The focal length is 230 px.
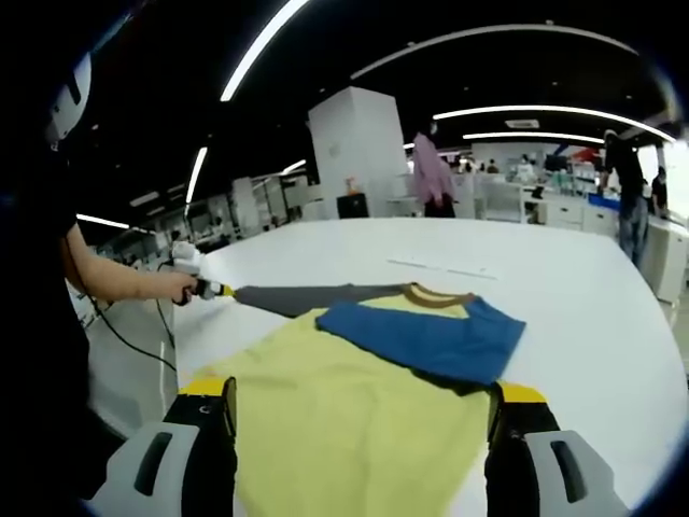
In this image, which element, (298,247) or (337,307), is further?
(298,247)

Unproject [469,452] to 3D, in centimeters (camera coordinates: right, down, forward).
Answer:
(9.7, 15.2, 13.6)

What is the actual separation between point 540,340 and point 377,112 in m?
3.61

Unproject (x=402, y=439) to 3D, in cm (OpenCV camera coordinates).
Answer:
(4.1, 14.9, 16.9)

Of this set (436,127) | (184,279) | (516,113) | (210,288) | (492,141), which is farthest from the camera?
(492,141)

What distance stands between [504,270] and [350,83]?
3.45m

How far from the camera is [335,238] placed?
40.77 inches

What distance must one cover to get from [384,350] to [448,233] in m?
0.65

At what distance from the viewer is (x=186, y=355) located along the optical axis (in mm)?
341

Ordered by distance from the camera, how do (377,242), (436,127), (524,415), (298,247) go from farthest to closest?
1. (436,127)
2. (298,247)
3. (377,242)
4. (524,415)

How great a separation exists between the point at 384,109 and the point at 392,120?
22.8cm

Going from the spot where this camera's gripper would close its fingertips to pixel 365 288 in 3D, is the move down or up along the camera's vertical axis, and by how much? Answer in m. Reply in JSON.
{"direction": "up", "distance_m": 0.032}

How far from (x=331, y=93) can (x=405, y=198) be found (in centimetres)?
205.5

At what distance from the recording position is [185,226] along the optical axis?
14.014 feet

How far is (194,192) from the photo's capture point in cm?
427.5

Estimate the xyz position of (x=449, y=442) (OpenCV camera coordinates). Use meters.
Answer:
(0.082, 0.148, 0.153)

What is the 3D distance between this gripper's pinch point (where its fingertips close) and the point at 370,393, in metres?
0.13

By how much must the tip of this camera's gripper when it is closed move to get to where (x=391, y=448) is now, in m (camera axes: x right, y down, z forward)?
(0.019, 0.099, 0.034)

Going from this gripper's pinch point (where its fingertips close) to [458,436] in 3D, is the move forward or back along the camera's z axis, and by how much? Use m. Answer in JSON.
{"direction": "forward", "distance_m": 0.028}

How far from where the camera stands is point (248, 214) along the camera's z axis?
4951mm

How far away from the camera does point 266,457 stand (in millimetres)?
163

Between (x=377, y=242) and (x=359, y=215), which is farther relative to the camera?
(x=359, y=215)

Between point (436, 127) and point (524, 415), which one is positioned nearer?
point (524, 415)

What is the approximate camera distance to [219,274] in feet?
2.85

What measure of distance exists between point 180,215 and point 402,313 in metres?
6.00

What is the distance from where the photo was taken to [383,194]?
3064mm

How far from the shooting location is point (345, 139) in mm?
2808
